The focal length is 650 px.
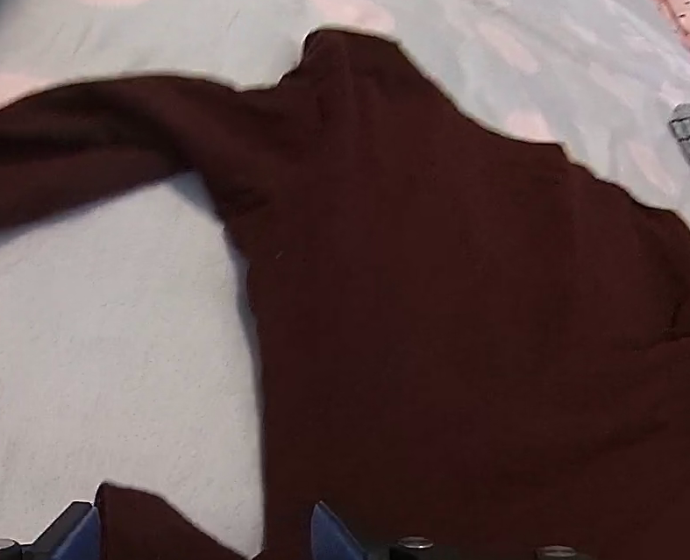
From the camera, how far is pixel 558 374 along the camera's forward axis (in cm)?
32.8

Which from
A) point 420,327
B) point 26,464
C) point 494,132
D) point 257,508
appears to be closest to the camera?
point 26,464

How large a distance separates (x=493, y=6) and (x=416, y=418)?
21.01 inches

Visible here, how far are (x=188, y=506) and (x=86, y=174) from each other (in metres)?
0.143

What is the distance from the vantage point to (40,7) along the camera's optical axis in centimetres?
32.5

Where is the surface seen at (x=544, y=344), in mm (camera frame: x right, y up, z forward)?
(106, -31, 335)

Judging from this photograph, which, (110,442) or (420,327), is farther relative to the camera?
(420,327)

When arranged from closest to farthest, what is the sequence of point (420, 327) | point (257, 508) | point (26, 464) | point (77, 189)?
point (26, 464) → point (257, 508) → point (77, 189) → point (420, 327)

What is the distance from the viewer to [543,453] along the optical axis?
293 mm

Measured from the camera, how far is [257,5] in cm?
41.9

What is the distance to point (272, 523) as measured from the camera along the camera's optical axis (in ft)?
0.712

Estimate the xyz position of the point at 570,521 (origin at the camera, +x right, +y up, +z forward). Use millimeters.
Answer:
(110, -107, 280)

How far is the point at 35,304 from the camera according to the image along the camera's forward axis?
22.5cm

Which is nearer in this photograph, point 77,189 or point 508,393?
point 77,189

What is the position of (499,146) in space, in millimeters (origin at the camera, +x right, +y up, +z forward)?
(106, 91, 431)

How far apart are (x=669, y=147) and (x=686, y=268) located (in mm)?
279

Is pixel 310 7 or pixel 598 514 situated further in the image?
pixel 310 7

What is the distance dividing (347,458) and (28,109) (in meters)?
0.201

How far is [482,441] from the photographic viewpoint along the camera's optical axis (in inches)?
10.94

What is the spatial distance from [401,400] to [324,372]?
0.036 m

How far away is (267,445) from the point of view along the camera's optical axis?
0.760ft

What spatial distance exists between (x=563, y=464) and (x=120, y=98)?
26.4 cm

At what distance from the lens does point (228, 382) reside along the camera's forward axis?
0.800 ft
